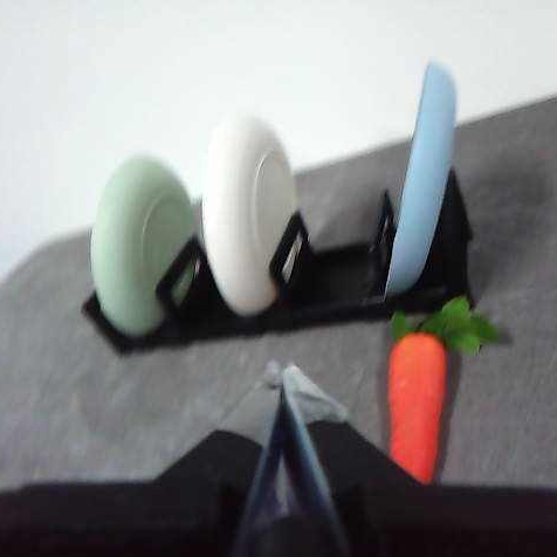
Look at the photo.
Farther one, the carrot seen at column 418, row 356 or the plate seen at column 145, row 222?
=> The plate lies farther out.
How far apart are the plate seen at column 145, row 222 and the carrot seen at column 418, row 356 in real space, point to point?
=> 29.2 cm or so.
